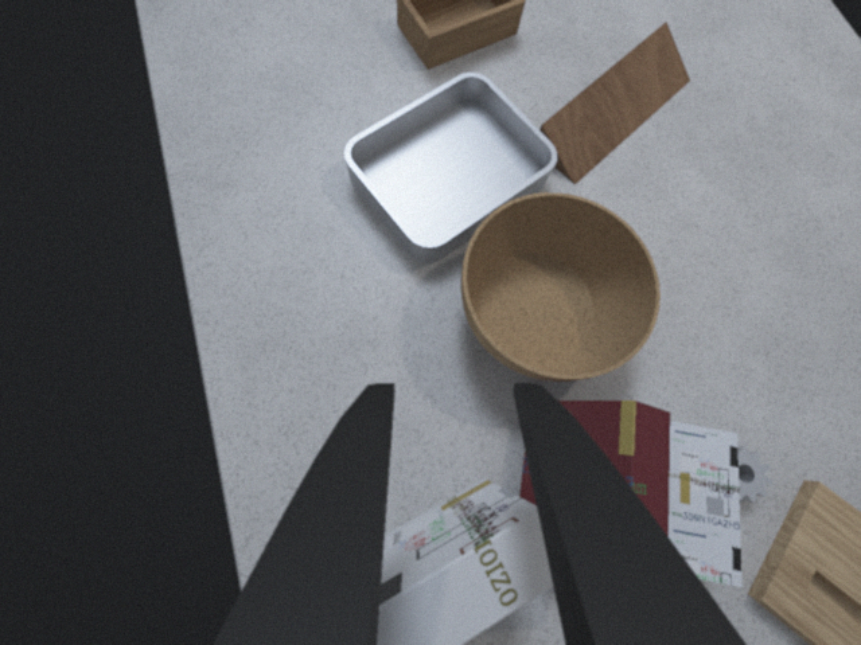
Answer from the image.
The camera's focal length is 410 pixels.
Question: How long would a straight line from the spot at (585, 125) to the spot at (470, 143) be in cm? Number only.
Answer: 9

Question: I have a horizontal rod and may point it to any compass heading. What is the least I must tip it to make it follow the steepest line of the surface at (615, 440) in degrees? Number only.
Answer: 63

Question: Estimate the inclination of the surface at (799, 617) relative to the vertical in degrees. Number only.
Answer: 90

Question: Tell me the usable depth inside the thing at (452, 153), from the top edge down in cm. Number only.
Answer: 2

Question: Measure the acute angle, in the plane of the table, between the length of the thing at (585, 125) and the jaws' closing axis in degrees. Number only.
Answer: 44

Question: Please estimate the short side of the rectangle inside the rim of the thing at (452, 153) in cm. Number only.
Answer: 10

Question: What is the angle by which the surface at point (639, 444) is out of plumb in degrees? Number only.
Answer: 65

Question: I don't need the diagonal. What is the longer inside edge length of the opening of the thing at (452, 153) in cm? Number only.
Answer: 12

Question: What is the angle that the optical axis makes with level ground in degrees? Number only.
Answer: 74

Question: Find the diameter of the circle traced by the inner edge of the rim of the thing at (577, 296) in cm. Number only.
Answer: 11

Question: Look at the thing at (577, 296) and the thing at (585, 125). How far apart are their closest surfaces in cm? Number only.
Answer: 6

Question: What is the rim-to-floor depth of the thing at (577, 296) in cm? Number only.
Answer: 5

